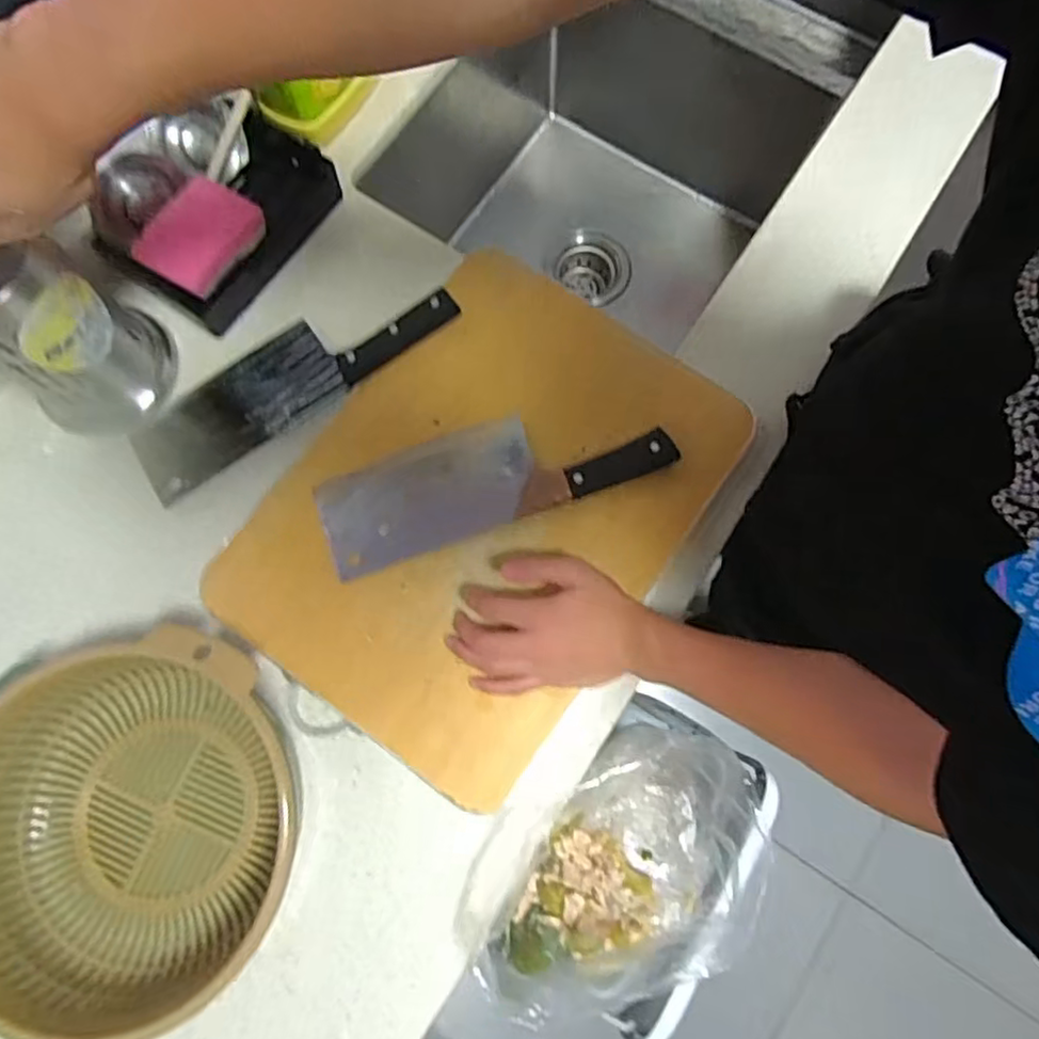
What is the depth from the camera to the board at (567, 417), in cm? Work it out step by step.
Edge pixels: (613, 321), (338, 713)
Actual size across the view ~ 38.8 cm
Apparent size = sqrt((613 - 338)**2 + (713 - 321)**2) = 479 px
Focal length ~ 670 px
Depth = focal length * actual size / apparent size = 670 * 38.8 / 479 = 54.3 cm
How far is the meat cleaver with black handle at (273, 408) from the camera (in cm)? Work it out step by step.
Edge pixels: (148, 479), (443, 289)
Actual size across the view ~ 29.6 cm
Apparent size = sqrt((443 - 148)**2 + (479 - 289)**2) = 351 px
Depth = focal length * actual size / apparent size = 670 * 29.6 / 351 = 56.5 cm
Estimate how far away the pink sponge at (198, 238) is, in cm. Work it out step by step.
Edge pixels: (240, 194), (161, 279)
Actual size across the view ~ 9.6 cm
Apparent size = sqrt((240 - 161)**2 + (279 - 194)**2) = 116 px
Depth = focal length * actual size / apparent size = 670 * 9.6 / 116 = 55.4 cm
